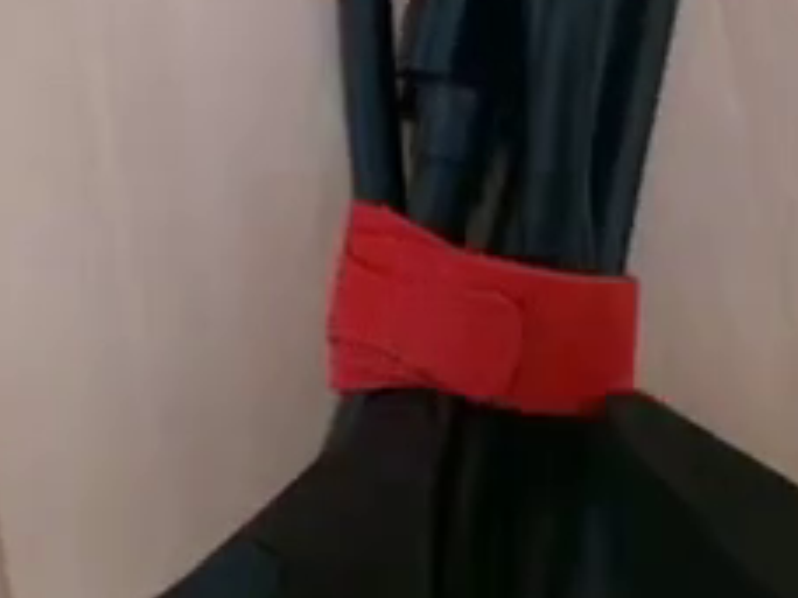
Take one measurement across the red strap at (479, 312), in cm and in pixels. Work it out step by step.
Physical size ~ 3.0 cm
Edges: (332, 296), (634, 330)
Apparent size = sqrt((634 - 332)**2 + (330 - 296)**2) = 304 px
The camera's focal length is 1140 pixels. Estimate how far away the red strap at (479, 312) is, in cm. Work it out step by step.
Depth = focal length * physical size / apparent size = 1140 * 3.0 / 304 = 11.2 cm
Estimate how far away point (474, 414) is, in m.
0.110
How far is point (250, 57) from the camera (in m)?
0.131
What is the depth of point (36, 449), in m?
0.128
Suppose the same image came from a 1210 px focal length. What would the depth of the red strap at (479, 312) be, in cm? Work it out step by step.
Depth = focal length * physical size / apparent size = 1210 * 3.0 / 304 = 11.9 cm
